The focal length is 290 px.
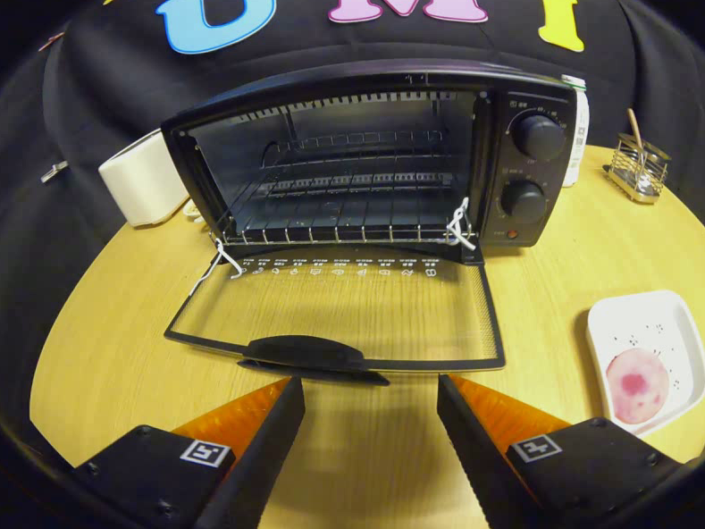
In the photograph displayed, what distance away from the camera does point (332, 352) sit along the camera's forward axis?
178 millimetres

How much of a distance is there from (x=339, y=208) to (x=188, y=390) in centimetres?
27.0

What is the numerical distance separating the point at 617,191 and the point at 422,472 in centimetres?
53.2

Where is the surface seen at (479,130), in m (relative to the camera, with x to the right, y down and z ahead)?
(0.087, -0.107, 0.170)

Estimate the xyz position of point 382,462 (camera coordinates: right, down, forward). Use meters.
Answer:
(0.017, 0.154, 0.154)

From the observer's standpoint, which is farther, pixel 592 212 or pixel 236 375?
pixel 592 212

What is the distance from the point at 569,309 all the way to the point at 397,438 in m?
0.195

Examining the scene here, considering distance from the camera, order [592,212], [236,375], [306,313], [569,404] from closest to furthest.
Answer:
[569,404]
[236,375]
[306,313]
[592,212]

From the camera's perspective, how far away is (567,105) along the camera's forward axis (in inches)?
5.19

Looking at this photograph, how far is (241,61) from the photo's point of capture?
45.9 cm

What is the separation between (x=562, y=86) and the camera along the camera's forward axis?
0.122 metres

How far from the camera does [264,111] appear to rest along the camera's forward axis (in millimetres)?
173

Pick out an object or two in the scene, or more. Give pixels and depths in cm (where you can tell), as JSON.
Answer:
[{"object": "small wire holder", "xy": [638, 167]}, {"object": "white plate", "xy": [651, 323]}, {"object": "toaster oven", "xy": [375, 154]}, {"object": "white appliance", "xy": [143, 178], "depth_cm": 35.6}]

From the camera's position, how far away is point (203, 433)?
8.3 cm

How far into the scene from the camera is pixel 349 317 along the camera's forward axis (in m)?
0.248

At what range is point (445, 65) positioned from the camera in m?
0.155

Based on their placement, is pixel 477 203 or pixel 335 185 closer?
pixel 477 203

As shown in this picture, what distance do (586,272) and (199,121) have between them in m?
0.392
